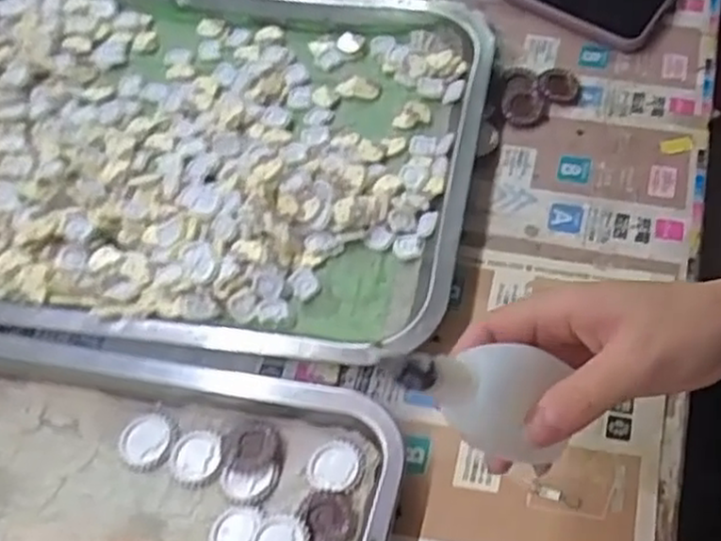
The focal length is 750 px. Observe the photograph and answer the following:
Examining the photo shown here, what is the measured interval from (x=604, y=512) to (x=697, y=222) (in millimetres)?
185

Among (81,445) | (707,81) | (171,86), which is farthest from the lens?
(171,86)

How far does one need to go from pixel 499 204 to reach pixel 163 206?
0.20m

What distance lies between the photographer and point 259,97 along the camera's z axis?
51.6cm

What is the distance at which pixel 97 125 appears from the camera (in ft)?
1.69

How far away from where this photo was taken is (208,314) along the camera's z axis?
0.43 meters

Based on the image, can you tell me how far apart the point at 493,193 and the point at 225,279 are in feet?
0.53

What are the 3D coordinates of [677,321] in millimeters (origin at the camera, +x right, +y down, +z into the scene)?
(121, 19, 268)

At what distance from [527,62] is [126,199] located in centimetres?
27.1

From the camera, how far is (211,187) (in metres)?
0.48

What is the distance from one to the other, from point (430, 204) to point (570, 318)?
0.17m

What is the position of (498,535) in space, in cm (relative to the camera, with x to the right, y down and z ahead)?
(6.8, 13.1, 35.7)

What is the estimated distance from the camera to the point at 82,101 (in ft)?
1.76

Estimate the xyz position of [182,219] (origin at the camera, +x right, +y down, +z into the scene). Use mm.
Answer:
(-98, -29, 464)

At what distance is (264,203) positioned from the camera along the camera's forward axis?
0.45 meters

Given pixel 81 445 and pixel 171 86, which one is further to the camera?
pixel 171 86

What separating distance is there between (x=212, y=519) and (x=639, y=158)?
1.048 feet

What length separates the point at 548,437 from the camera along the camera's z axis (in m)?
0.27

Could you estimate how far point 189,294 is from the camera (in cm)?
43.3

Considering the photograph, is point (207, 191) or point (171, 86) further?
point (171, 86)

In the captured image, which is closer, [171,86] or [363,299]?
[363,299]

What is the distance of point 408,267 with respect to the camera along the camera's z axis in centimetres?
43.7

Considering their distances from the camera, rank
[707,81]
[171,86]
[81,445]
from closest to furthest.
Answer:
[81,445], [707,81], [171,86]
